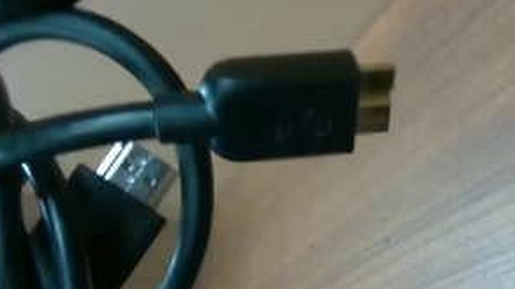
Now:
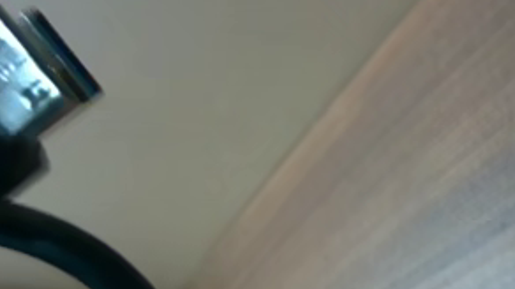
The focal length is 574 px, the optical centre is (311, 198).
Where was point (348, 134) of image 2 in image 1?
[390, 56]
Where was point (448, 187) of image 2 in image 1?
[496, 114]
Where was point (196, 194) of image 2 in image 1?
hidden
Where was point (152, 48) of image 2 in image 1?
out of view
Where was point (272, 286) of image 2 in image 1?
[300, 209]
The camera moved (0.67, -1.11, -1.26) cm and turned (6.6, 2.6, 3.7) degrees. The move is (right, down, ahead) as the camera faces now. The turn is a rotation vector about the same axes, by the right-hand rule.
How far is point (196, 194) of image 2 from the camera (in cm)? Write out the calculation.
In image 1: hidden, so can't triangulate
Depth by eye ≈ 73.4 cm
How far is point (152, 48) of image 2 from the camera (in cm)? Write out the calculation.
In image 1: out of view, so can't triangulate
Depth by eye ≈ 51.6 cm
